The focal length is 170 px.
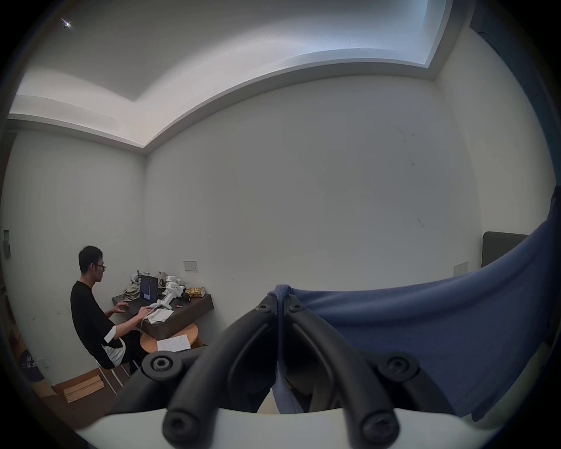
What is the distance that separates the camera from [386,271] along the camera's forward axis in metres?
0.887

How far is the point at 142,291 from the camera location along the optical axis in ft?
3.451

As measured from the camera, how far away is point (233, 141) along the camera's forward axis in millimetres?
1160

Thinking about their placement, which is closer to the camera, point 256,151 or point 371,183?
point 371,183

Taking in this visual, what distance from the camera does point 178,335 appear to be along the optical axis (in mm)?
804

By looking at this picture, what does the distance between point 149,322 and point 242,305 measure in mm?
709

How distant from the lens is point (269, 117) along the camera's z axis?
1075 millimetres

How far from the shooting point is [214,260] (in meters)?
1.231

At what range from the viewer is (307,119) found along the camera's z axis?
100.2 centimetres

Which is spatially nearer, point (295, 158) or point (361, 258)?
point (361, 258)

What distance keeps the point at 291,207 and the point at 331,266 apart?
17.90 inches

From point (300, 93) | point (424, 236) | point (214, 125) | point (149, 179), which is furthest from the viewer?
point (149, 179)

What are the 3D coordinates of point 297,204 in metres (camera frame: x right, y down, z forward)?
(0.108, -0.130, 1.039)

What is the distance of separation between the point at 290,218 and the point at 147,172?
1.785 m

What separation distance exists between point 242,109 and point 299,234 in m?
1.118

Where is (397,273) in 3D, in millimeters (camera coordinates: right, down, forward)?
(750, 311, 865)

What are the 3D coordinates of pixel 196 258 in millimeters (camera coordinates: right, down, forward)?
(-725, 285, 1287)

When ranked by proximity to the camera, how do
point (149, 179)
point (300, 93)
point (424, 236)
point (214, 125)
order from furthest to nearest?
point (149, 179), point (214, 125), point (300, 93), point (424, 236)

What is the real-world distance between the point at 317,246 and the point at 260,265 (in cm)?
41.2

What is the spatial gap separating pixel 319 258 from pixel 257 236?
1.448 feet

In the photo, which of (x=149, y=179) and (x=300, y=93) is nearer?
(x=300, y=93)

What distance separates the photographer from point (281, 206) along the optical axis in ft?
3.505

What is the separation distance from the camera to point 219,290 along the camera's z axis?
4.044 feet
